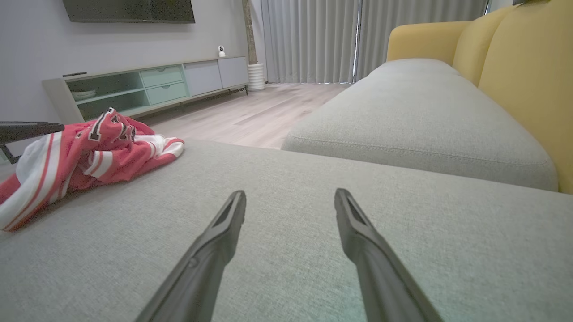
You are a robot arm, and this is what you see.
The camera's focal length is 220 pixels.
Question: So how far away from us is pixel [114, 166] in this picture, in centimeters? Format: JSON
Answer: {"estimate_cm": 28.5}

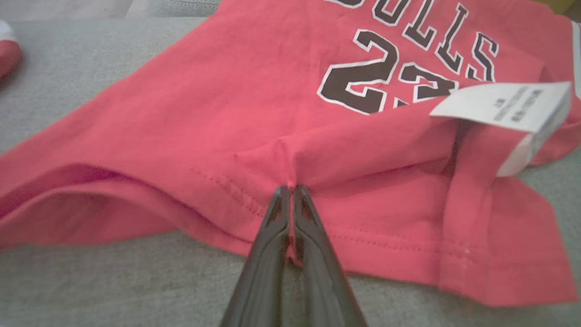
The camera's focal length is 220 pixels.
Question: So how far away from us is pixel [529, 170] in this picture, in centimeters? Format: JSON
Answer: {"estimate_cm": 12.8}

